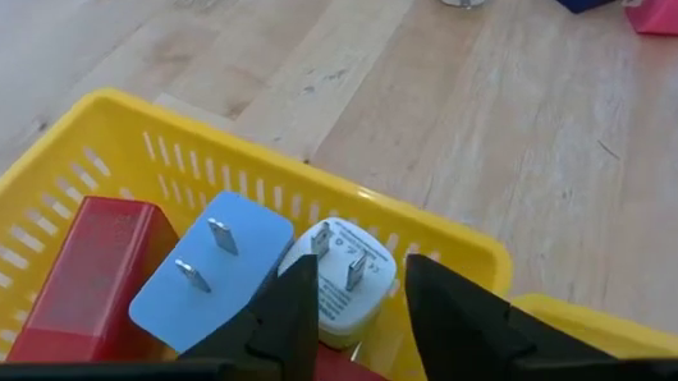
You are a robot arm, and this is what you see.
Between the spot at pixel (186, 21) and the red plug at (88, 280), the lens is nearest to the red plug at (88, 280).
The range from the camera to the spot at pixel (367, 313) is 0.115 m.
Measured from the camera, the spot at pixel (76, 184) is 0.145 m away.
